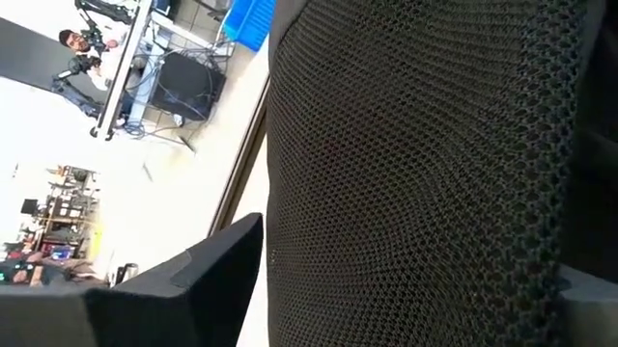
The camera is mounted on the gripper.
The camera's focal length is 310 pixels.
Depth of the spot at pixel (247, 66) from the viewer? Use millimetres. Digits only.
2591
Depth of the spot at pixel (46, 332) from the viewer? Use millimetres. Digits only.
35
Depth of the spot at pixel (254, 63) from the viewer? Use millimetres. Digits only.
2504
